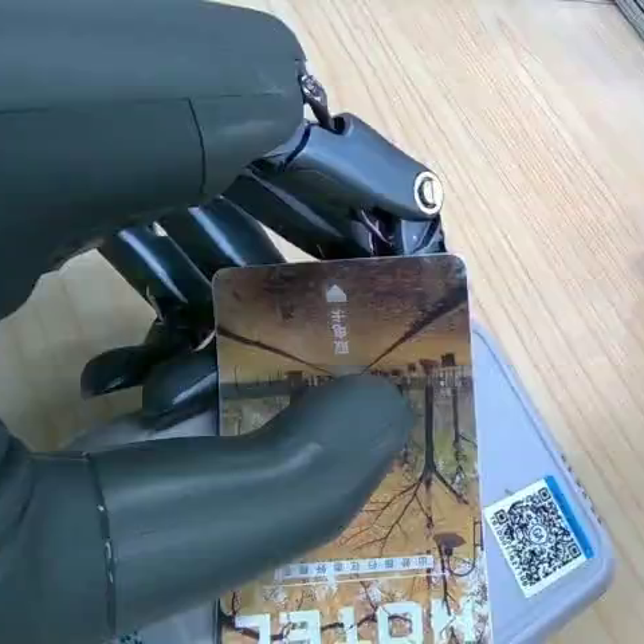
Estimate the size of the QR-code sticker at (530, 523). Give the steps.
Physical size: about 2.1 cm
Edges: (515, 493), (557, 577)
Size in the image = sqrt((557 - 515)^2 + (577 - 493)^2) = 94 px
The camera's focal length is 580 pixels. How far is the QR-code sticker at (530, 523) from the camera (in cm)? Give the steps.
Depth = focal length * physical size / size in the image = 580 * 2.1 / 94 = 13.0 cm
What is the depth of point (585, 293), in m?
0.235
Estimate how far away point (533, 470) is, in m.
0.148
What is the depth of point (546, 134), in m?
0.284
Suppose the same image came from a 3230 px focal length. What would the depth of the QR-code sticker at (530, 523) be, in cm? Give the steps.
Depth = focal length * physical size / size in the image = 3230 * 2.1 / 94 = 72.2 cm
